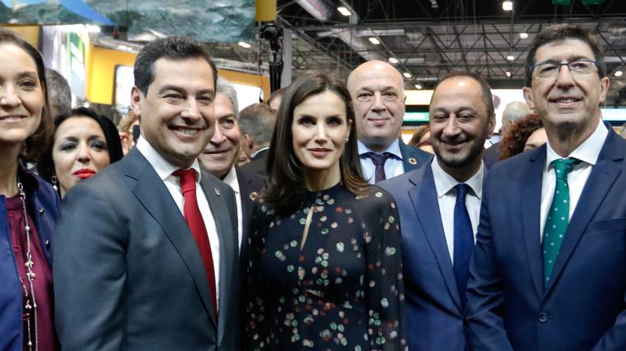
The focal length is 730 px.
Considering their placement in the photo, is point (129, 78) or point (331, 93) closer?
point (331, 93)

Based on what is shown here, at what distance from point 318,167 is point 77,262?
793 mm

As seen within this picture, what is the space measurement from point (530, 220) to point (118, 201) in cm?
130

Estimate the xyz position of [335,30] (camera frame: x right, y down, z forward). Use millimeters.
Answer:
(621, -3969, 19993)

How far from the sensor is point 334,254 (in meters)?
2.27

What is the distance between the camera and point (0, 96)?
6.55ft

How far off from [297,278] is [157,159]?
22.1 inches

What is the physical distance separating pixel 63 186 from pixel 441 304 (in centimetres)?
170

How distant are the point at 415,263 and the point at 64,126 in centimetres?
165

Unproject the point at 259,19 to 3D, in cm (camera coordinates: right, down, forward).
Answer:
(-63, -184, 863)

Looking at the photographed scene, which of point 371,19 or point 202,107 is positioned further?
point 371,19

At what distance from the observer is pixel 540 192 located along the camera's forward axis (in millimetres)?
2436

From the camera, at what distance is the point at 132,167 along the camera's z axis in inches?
84.5

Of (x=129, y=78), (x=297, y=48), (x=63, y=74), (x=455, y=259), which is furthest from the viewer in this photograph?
(x=297, y=48)

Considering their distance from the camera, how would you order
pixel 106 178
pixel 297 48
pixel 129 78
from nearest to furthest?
1. pixel 106 178
2. pixel 129 78
3. pixel 297 48

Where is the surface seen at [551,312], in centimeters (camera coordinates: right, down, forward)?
(74, 43, 230)

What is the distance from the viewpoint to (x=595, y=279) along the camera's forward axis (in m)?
2.25

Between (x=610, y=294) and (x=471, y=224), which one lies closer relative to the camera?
(x=610, y=294)

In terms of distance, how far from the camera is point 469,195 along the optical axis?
110 inches

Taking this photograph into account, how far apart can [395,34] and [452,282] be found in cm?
1890

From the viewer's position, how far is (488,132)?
2927 mm

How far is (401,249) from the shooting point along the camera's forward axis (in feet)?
8.56

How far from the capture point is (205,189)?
2.34m
